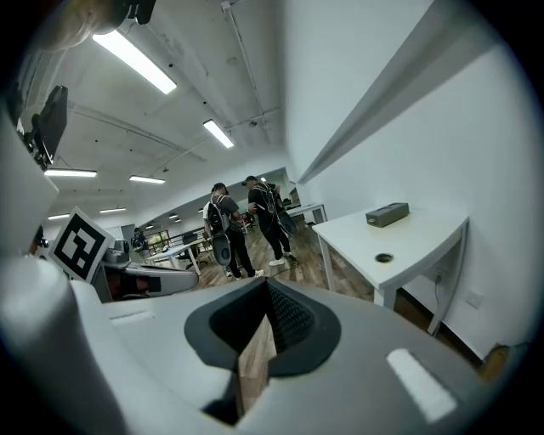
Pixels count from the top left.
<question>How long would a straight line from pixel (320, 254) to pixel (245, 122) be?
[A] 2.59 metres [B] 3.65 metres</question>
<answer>B</answer>
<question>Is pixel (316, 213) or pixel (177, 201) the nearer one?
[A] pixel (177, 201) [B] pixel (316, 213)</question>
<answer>B</answer>
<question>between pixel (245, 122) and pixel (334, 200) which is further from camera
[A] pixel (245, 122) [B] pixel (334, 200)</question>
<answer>A</answer>
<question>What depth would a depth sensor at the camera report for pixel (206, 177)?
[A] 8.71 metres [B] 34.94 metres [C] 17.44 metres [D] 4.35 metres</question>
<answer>D</answer>
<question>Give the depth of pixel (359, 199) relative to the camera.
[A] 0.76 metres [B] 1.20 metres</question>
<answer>B</answer>
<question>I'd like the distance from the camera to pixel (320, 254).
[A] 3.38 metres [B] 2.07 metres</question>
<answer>B</answer>
